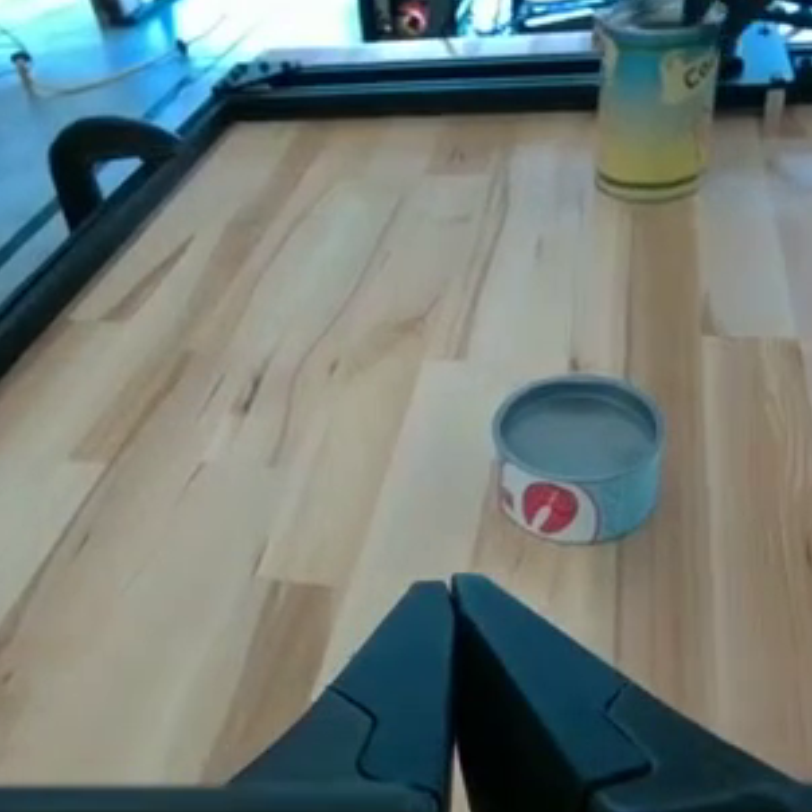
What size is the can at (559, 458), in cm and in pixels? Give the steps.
Actual span ≈ 5.9 cm
Opposite edges: (498, 458), (660, 458)
Span in the image = 660 - 498 = 162 px
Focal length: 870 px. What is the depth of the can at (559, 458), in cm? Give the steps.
Depth = focal length × actual span / span in the image = 870 × 5.9 / 162 = 31.7 cm
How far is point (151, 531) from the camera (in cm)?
37.0
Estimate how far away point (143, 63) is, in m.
3.551
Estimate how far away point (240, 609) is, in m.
0.332
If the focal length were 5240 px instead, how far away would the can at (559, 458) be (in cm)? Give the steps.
Depth = focal length × actual span / span in the image = 5240 × 5.9 / 162 = 190.8 cm
